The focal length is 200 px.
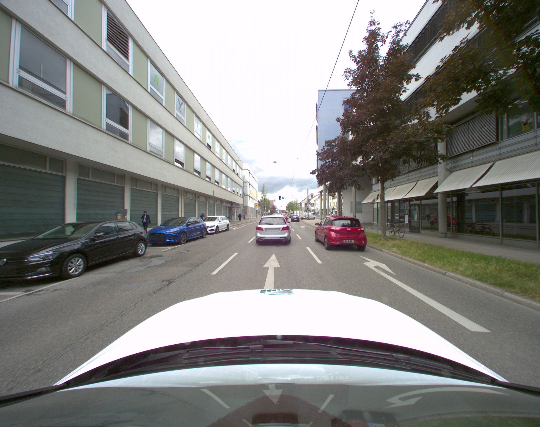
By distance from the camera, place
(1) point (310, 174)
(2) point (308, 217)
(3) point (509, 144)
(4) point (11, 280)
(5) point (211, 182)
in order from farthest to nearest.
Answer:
1. (2) point (308, 217)
2. (5) point (211, 182)
3. (1) point (310, 174)
4. (3) point (509, 144)
5. (4) point (11, 280)

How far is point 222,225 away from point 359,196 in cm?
2118

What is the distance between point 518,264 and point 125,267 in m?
10.7

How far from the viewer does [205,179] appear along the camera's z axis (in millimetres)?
24010

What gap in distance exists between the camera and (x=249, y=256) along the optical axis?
7315 mm

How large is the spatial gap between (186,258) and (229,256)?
4.87ft

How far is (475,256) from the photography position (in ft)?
21.4

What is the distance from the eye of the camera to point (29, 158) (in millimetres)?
8847

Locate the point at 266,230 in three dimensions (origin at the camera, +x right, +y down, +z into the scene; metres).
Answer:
(-0.33, 0.84, 9.48)

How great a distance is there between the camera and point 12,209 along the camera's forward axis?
7360 millimetres

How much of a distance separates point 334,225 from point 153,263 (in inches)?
265

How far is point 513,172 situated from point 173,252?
14.4 meters

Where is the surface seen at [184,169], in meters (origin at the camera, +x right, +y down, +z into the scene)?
(-8.06, -3.79, 18.27)

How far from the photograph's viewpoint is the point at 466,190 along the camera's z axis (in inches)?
452

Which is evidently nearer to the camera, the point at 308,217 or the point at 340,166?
the point at 340,166

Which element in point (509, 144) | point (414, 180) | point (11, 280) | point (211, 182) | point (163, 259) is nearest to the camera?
point (11, 280)

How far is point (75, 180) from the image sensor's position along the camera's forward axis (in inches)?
374

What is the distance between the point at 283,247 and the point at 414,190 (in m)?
11.7

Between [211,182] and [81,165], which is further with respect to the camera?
[211,182]

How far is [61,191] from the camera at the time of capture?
8937mm

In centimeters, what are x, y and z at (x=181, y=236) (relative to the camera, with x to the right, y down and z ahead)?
(-488, 126, 1071)

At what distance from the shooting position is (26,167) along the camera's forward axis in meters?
7.70

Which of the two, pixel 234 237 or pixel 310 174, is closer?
pixel 234 237
